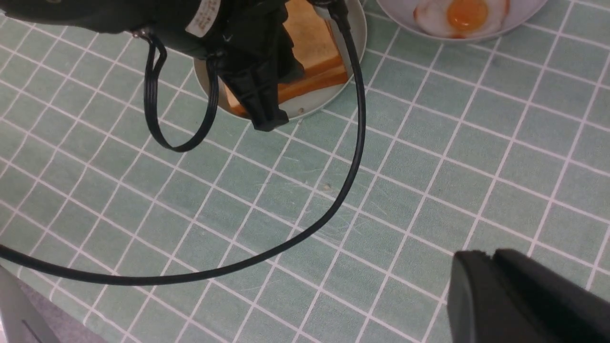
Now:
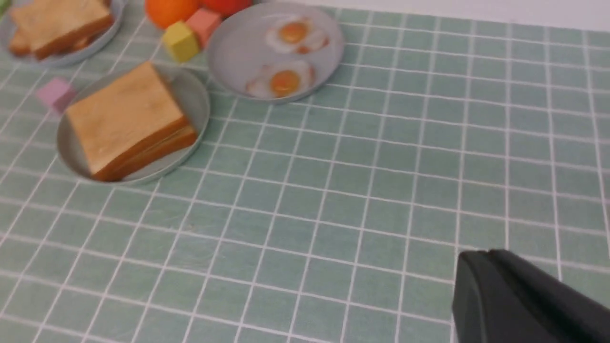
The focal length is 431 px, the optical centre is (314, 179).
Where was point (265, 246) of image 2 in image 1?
[408, 232]
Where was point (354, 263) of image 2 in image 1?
hidden
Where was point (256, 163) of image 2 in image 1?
[411, 122]
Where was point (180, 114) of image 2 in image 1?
[336, 52]
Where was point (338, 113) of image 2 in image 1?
[532, 70]
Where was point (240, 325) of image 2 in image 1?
[366, 315]
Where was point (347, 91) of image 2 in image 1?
[551, 39]
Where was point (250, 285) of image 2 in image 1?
[385, 274]
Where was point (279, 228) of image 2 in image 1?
[427, 214]
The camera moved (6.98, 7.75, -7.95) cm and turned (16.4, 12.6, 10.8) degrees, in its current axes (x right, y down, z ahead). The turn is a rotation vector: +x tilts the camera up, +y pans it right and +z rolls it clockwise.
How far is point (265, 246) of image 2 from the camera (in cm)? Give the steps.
Same point in image 1: (408, 232)
Lens distortion: small
With the camera's turn undone = (408, 232) rotated by (-16.4, -12.6, -10.8) degrees = (336, 351)
Shift in y = 351 − 246 = 105 px
Pixels from centre = 351 − 179 = 172 px
Depth = (focal length × move down − pixels from centre × move ahead) / shift = (431 × 7.75 − 172 × (-7.95)) / 105 = (3340.25 − (-1367.4)) / 105 = 4707.65 / 105 = 44.8 cm
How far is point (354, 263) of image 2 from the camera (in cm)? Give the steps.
Same point in image 1: hidden, so can't triangulate
Depth by eye ≈ 43.6 cm
